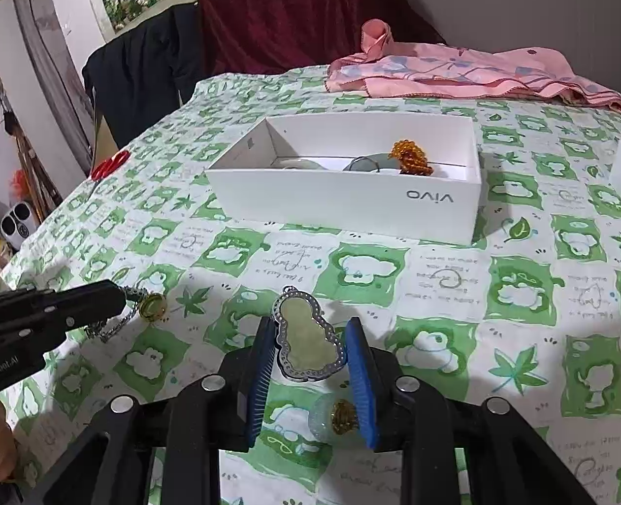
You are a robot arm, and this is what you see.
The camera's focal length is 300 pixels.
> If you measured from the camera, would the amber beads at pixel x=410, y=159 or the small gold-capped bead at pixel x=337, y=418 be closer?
small gold-capped bead
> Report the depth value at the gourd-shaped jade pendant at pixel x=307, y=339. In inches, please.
4.8
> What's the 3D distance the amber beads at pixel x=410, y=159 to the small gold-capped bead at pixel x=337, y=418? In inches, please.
6.5
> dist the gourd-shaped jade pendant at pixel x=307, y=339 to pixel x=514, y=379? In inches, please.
3.8
